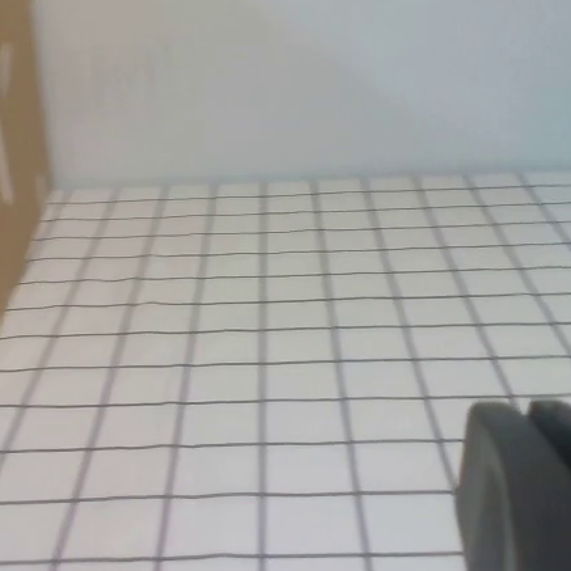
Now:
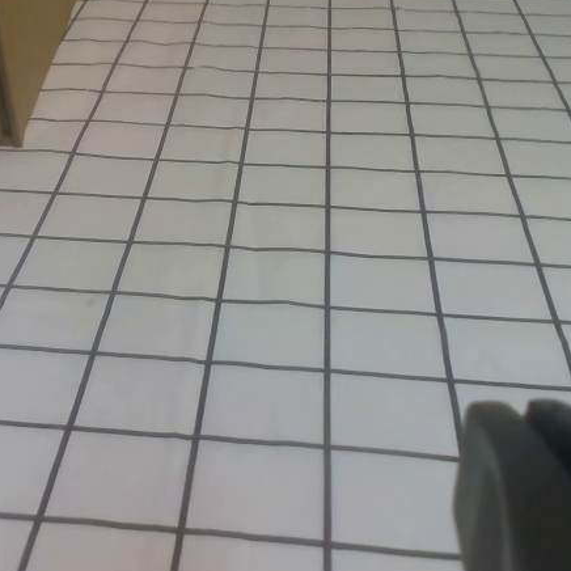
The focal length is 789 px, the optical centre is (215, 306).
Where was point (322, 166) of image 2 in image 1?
[260, 402]
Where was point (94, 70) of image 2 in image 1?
[46, 313]
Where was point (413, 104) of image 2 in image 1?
[342, 328]
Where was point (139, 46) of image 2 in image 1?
[89, 285]
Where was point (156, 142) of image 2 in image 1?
[103, 386]
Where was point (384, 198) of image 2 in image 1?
[319, 432]
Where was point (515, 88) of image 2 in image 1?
[435, 305]
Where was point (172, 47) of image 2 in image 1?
[119, 284]
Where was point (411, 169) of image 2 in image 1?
[343, 399]
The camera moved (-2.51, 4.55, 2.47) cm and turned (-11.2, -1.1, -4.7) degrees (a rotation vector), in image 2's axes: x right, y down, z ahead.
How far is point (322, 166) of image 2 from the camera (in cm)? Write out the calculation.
Same point in image 1: (260, 402)
Lens distortion: small
With the camera's turn undone = (260, 402) rotated by (11.2, 1.1, 4.7) degrees = (273, 251)
Parallax in y = 251 - 166 = 85 px
Pixels from centre = 251 - 306 = -55 px
Depth = (focal length · move down - pixels from centre · move ahead) / parallax = (789 · 4.55 - (-55) · 2.47) / 85 = (3589.95 - (-135.85)) / 85 = 3725.8 / 85 = 43.8 cm
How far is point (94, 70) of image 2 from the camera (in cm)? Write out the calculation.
Same point in image 1: (46, 313)
Lens distortion: small
With the camera's turn undone = (46, 313) rotated by (11.2, 1.1, 4.7) degrees = (65, 144)
Parallax in y = 144 - 70 = 74 px
Pixels from centre = 144 - 306 = -162 px
Depth = (focal length · move down - pixels from centre · move ahead) / parallax = (789 · 4.55 - (-162) · 2.47) / 74 = (3589.95 - (-400.14)) / 74 = 3990.09 / 74 = 53.9 cm
